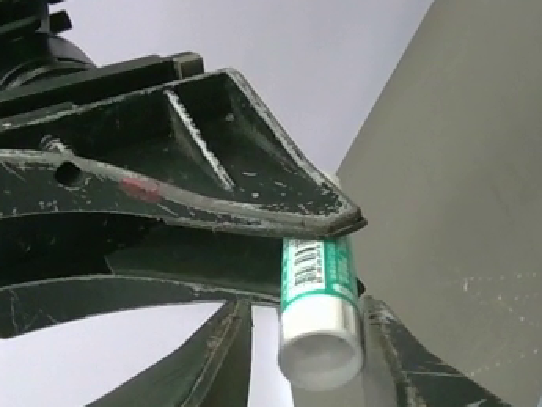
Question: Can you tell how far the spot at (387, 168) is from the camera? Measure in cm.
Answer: 75.8

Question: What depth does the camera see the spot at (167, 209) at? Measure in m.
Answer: 0.172

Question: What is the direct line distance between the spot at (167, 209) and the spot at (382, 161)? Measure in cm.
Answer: 62.8

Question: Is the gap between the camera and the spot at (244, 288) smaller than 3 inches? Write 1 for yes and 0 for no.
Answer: 0

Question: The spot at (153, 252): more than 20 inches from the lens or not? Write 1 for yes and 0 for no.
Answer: 0

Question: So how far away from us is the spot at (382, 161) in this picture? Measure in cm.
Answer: 77.5

